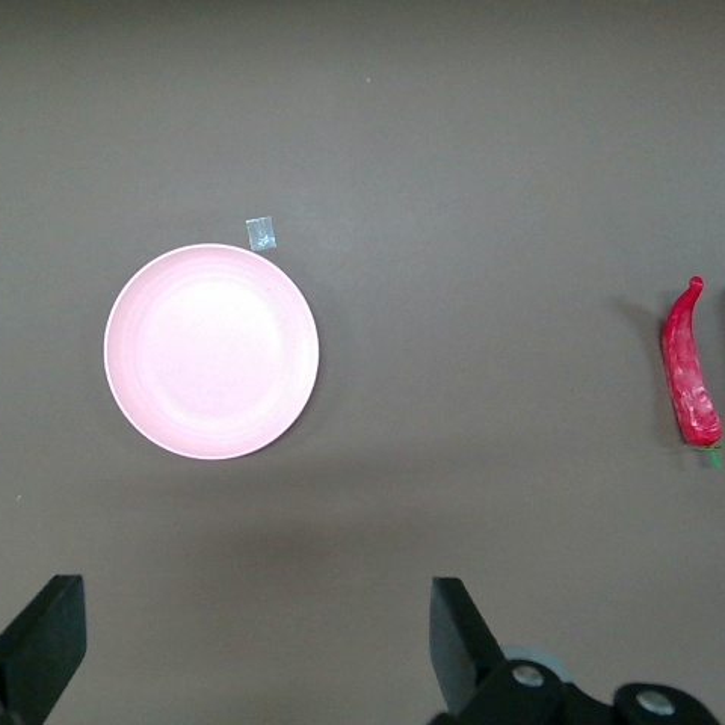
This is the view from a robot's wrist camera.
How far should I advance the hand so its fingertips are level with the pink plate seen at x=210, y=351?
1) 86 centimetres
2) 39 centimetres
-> 2
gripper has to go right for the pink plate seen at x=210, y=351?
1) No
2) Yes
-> 1
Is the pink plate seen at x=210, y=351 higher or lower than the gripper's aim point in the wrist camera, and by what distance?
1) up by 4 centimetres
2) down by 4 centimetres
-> 1
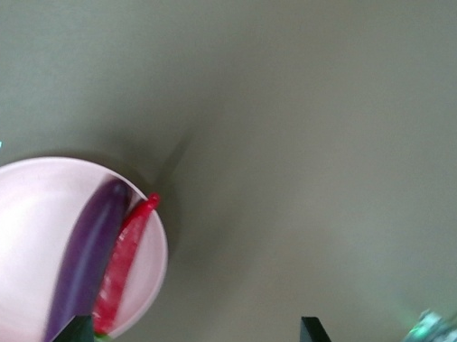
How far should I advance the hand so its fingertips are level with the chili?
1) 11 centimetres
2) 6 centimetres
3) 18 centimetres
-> 3
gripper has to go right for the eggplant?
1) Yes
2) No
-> 2
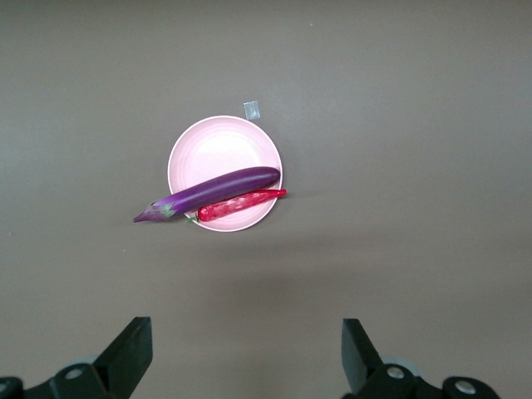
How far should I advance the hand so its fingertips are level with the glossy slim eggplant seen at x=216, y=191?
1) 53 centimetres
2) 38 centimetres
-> 2
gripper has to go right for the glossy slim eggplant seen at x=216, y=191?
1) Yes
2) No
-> 2
